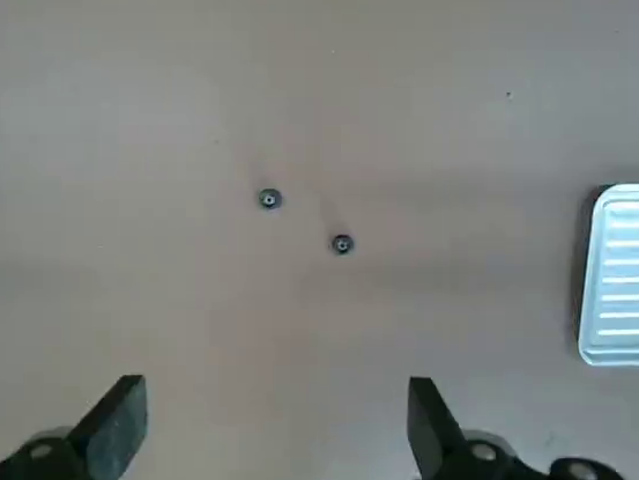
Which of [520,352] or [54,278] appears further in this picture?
[520,352]

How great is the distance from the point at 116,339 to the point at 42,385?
0.102 meters

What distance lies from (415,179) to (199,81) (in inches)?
9.25

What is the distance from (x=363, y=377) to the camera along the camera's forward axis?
499mm

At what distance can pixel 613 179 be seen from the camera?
1.545 ft

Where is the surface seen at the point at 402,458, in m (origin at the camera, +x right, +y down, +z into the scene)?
(0.096, 0.253, 0.522)

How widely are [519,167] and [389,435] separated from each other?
1.072ft

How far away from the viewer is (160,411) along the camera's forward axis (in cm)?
49.5

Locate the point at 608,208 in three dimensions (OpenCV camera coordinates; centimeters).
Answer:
(29.8, -3.2, 46.9)

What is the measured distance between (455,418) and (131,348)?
0.371 meters

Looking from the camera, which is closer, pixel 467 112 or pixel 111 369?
pixel 467 112

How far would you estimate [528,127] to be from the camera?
1.494 ft

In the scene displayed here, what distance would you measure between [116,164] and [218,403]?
279mm

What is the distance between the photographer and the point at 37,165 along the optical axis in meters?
0.436

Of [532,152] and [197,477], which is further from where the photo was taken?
[197,477]

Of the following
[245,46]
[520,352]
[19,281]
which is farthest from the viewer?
[520,352]

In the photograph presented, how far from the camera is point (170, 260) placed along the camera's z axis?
46.2 cm

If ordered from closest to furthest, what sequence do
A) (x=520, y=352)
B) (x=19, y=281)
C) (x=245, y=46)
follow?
1. (x=245, y=46)
2. (x=19, y=281)
3. (x=520, y=352)

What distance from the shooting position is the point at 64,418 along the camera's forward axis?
491 millimetres

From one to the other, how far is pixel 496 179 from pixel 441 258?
97 mm

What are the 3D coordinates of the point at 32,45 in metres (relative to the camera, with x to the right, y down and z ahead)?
(-0.274, -0.186, 0.414)

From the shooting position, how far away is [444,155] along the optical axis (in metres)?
0.456

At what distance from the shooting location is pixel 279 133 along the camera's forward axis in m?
0.443
